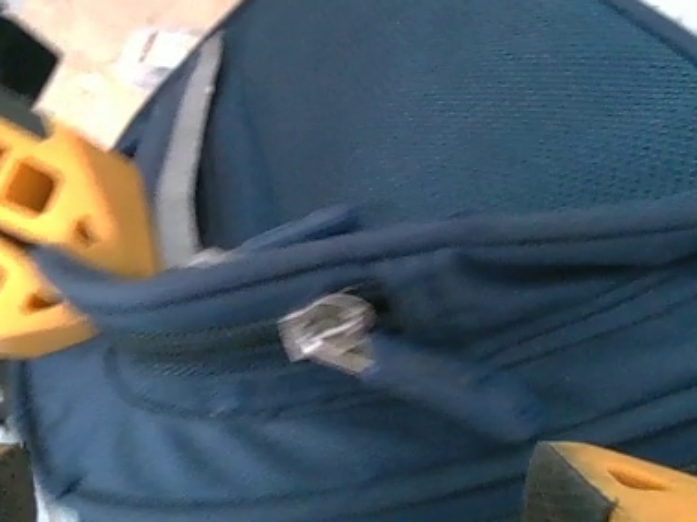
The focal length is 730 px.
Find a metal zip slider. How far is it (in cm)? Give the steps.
Position in the image: (327, 331)
Edges: (278, 330), (369, 334)
Size in the image = sqrt((369 - 278)^2 + (334 - 330)^2) = 91 px
Real size: about 1.4 cm
Distance from the camera = focal length * real size / size in the image = 730 * 1.4 / 91 = 11.2 cm
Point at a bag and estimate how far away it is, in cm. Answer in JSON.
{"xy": [447, 174], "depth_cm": 17.1}
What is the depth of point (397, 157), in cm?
18.3
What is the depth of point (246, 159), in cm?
22.5
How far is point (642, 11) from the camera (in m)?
0.168
